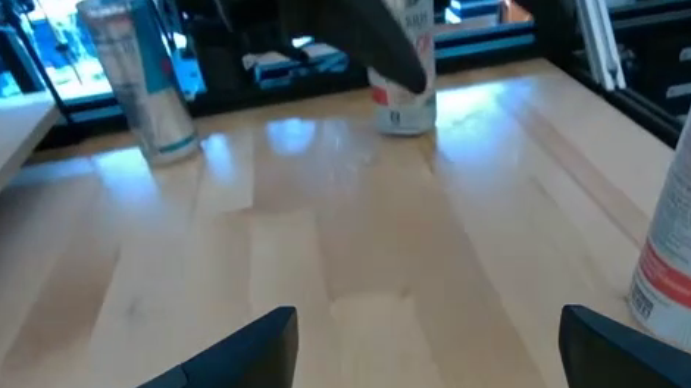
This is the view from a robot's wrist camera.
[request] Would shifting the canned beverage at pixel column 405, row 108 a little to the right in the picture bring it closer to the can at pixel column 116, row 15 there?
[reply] No
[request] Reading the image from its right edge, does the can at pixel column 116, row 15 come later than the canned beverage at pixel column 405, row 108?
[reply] Yes
